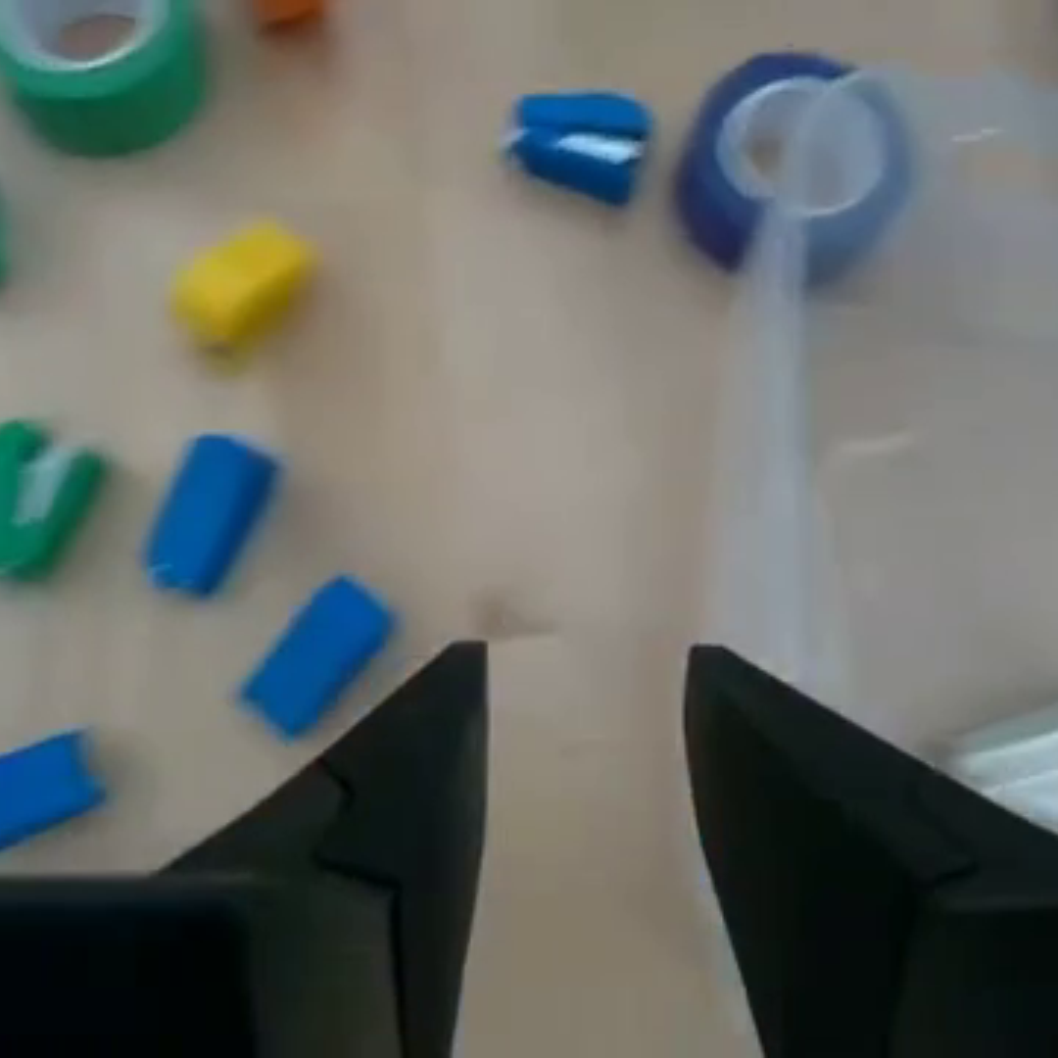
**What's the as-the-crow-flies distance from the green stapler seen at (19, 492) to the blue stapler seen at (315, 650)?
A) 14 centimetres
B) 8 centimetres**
B

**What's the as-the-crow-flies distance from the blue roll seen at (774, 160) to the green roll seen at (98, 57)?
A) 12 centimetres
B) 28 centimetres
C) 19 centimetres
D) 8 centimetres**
C

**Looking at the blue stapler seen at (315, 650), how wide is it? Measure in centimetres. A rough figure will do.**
2 centimetres

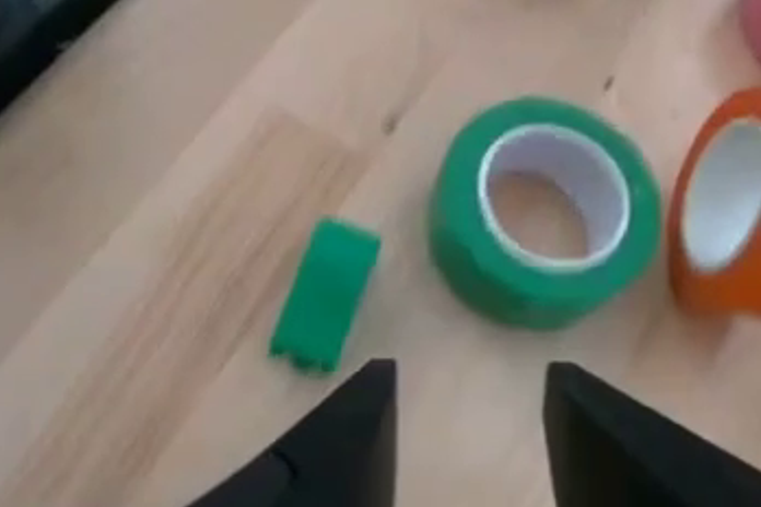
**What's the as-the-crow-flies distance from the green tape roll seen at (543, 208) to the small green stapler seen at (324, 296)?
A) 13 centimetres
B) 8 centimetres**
B

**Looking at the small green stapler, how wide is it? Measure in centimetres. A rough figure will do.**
2 centimetres

